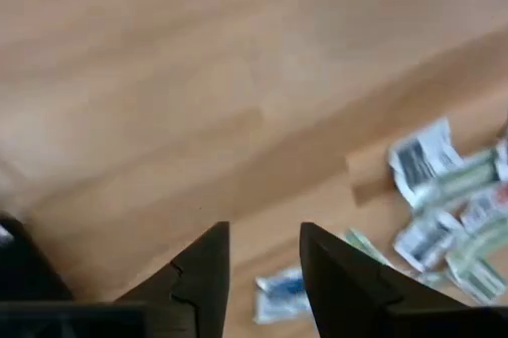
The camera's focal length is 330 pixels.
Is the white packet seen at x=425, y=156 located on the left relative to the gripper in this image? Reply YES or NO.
NO
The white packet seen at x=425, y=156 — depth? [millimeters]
240
